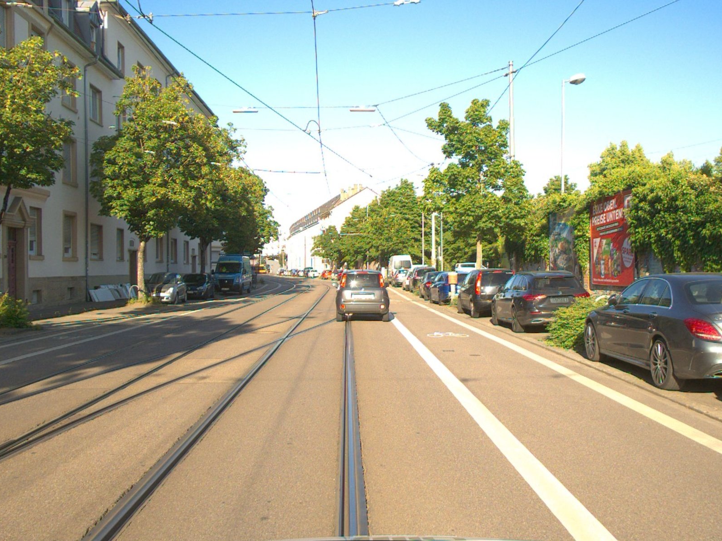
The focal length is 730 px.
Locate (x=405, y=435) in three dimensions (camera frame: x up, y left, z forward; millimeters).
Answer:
(-1485, -422, 6888)

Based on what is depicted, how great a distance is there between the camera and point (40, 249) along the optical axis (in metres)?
28.1

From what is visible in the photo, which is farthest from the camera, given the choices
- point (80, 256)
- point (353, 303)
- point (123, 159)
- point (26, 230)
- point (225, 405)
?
point (80, 256)

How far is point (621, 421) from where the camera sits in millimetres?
7429

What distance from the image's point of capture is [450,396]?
8.91m

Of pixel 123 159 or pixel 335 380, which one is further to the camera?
pixel 123 159

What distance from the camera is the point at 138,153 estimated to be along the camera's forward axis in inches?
1220

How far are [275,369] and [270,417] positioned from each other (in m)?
3.71

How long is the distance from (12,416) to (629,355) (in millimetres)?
8300

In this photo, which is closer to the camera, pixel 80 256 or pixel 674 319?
pixel 674 319

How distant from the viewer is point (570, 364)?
39.1ft

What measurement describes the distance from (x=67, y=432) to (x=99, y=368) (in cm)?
494

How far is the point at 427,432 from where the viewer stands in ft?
22.7

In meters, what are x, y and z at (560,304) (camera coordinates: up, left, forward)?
(-0.76, -4.66, 16.92)

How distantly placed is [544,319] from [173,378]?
9.47m

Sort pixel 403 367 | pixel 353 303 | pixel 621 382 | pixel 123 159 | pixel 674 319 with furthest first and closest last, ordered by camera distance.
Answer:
1. pixel 123 159
2. pixel 353 303
3. pixel 403 367
4. pixel 621 382
5. pixel 674 319

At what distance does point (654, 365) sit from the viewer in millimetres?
9853

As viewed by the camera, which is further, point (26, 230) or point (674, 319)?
point (26, 230)

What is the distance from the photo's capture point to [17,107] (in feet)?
57.7

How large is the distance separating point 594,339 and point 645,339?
229 cm

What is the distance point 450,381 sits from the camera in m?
10.1

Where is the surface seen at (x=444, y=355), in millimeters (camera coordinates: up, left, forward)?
(-1460, -1497, 13105)

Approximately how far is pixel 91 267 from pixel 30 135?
15.6 metres
